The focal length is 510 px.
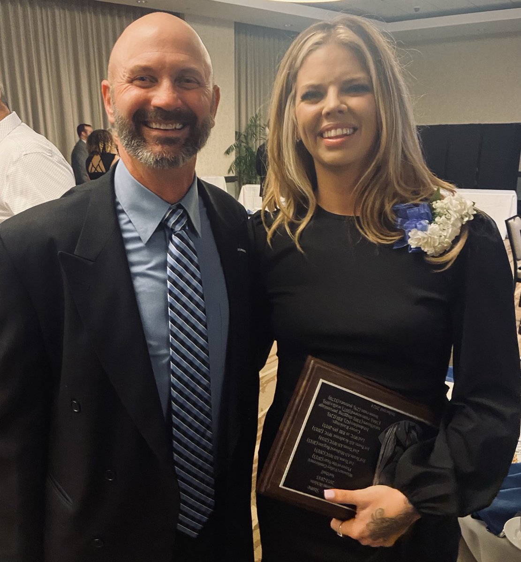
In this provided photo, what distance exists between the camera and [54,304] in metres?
1.11

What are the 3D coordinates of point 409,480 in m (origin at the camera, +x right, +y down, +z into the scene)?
(0.32, 0.44, 1.11)

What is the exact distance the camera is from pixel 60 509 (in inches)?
46.1

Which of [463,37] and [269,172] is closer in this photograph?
[269,172]

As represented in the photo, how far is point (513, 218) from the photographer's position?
519 centimetres

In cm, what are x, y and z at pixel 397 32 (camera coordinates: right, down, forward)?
(269, -489, 1002)

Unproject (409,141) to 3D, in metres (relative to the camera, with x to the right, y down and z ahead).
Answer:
(0.37, -0.35, 1.29)

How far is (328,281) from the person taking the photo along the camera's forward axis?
125 cm

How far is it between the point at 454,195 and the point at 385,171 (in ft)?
0.62

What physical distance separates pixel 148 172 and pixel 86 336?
427 mm

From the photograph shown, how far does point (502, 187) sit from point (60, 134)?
8.38 m

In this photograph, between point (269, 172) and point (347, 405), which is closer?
point (347, 405)

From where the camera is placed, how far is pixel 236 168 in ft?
31.2

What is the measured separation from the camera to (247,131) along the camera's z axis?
9648 mm

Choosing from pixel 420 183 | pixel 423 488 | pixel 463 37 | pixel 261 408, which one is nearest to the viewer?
pixel 423 488

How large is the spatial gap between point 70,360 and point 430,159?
10.9 m

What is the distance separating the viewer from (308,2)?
20.3ft

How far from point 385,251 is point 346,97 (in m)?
0.38

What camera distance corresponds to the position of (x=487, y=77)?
10422 millimetres

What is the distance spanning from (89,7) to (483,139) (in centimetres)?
772

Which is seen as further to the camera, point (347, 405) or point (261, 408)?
point (261, 408)

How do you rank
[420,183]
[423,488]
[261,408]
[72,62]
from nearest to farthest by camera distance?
[423,488] → [420,183] → [261,408] → [72,62]

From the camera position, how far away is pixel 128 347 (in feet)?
3.69
